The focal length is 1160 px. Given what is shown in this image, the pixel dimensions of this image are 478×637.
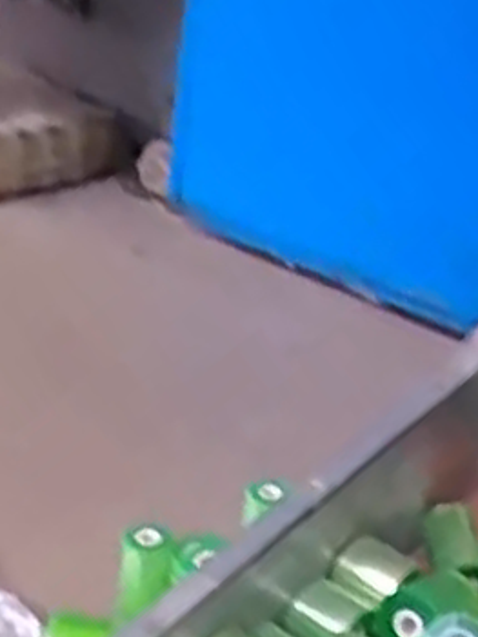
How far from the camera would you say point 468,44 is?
1579 mm

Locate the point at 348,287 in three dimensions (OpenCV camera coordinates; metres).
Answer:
(0.179, -0.051, 1.902)

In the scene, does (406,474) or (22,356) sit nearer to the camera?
(406,474)

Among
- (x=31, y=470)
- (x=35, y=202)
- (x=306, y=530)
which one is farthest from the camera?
(x=35, y=202)

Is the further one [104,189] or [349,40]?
[104,189]

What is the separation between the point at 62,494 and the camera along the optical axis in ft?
4.571

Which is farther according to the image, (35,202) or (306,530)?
(35,202)

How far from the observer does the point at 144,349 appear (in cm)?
167.9

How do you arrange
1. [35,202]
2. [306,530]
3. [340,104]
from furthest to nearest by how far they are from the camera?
[35,202]
[340,104]
[306,530]

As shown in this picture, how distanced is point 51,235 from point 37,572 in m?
0.794

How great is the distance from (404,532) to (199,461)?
39.0 cm

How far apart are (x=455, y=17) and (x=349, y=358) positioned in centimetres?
50.0

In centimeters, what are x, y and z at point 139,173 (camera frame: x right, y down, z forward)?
(-18.8, -27.5, 221.0)

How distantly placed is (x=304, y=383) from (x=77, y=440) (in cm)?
33.1

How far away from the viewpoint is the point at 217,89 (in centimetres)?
188.1

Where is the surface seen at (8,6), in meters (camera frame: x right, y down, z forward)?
(-0.452, -0.614, 2.304)

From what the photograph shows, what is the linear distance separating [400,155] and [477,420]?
60.3 cm

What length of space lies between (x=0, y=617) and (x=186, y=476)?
0.333 meters

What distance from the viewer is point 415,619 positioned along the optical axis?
1.009 metres

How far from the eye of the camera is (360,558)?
1.087 metres

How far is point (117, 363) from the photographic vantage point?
64.31 inches

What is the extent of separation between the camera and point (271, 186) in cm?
191.7

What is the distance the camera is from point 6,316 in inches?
66.10
